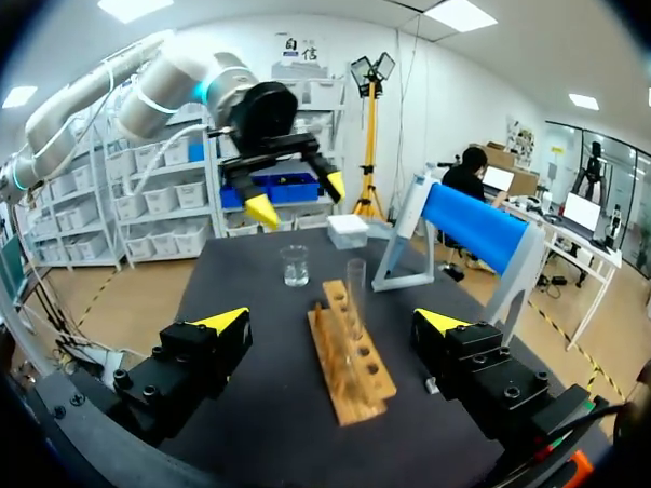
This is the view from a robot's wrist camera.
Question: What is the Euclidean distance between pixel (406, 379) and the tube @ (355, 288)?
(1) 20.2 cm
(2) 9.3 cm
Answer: 1

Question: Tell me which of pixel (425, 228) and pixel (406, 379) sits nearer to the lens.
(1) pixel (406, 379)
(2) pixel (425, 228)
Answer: 1

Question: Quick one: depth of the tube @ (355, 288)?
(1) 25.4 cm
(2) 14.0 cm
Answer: 1

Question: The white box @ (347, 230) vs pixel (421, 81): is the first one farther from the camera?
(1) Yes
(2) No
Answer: 2

